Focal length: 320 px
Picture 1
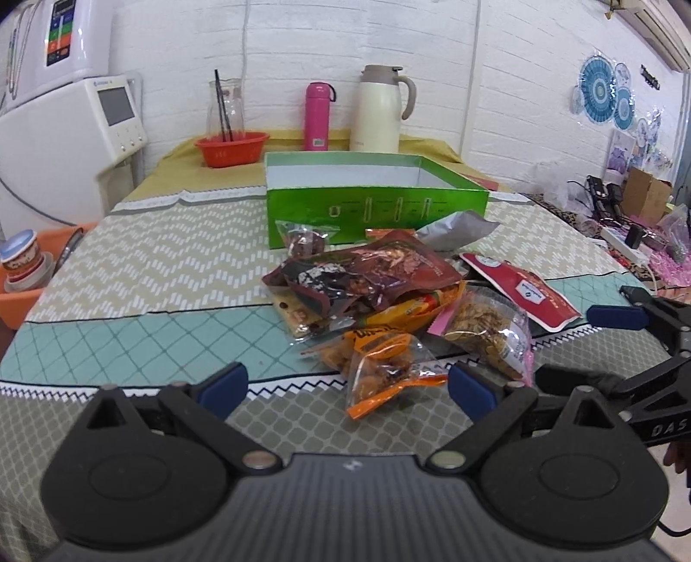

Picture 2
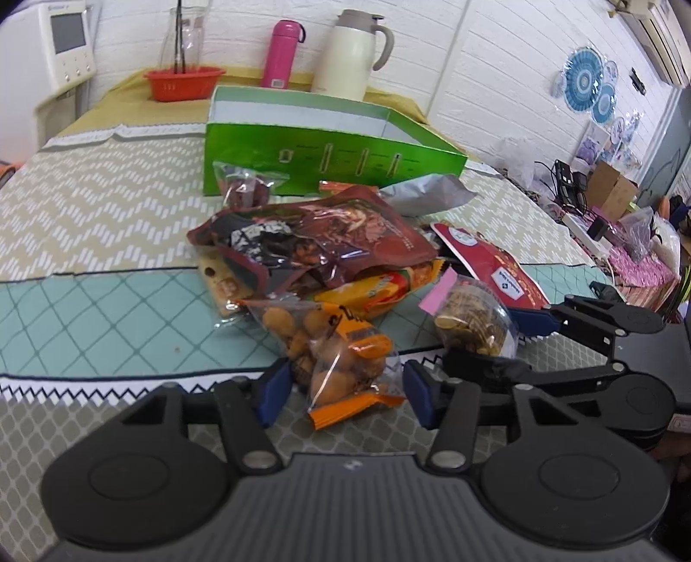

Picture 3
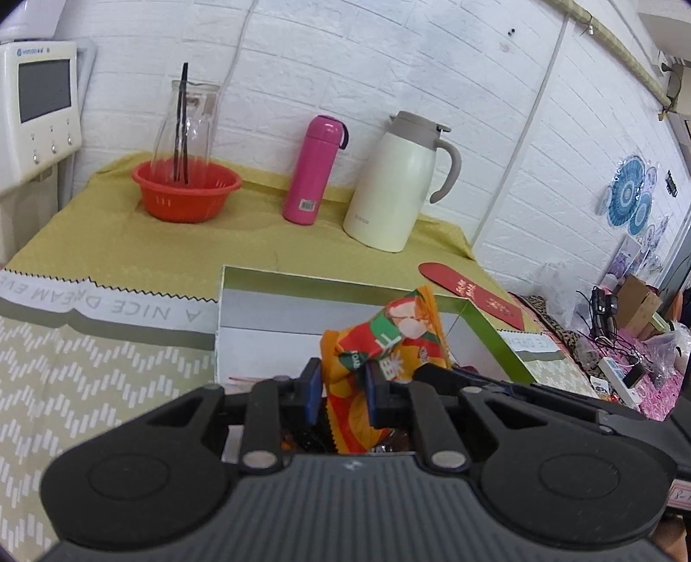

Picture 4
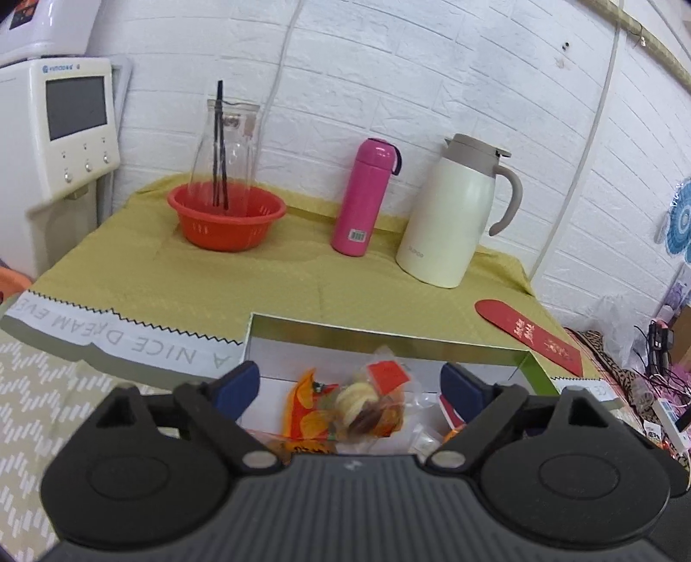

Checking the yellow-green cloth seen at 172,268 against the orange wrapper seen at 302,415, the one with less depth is the orange wrapper.
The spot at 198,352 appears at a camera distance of 26.9 cm.
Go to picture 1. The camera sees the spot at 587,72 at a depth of 82.6 cm.
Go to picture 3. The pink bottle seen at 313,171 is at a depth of 53.7 cm.
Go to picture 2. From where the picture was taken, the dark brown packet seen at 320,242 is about 20.3 cm away.
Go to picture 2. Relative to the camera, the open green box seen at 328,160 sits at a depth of 28.5 cm.
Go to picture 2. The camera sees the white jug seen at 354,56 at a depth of 60.0 cm.
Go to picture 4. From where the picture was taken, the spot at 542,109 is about 51.7 cm away.
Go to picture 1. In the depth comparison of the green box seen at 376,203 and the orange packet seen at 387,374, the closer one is the orange packet.
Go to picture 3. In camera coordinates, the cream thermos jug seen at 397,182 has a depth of 55.2 cm.
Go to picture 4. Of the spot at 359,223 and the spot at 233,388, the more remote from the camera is the spot at 359,223.
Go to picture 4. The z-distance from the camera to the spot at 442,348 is 27.9 cm.
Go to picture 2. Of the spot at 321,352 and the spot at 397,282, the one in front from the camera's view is the spot at 321,352.
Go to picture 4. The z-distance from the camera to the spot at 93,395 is 18.3 cm.
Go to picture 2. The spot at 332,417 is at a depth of 12.9 cm.
